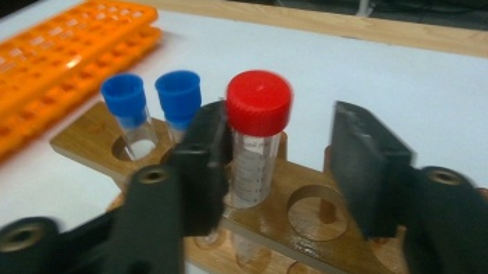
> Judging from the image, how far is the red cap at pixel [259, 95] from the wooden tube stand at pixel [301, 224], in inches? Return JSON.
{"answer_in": 2.4}
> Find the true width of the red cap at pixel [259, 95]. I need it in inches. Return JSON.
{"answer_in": 0.6}
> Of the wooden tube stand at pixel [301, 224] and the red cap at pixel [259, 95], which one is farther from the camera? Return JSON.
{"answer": "wooden tube stand"}
